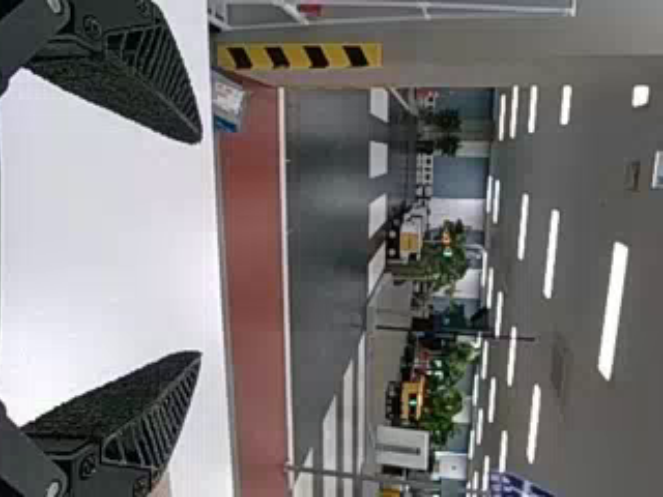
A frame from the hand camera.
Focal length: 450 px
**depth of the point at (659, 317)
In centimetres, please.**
About 297.8 centimetres.

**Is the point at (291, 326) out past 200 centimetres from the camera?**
Yes.

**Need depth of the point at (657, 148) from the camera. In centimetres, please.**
About 313.7 centimetres.

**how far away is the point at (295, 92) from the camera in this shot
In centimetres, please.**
About 338.3 centimetres.

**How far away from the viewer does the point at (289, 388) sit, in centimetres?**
About 356.2 centimetres.

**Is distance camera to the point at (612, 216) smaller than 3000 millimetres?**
No.

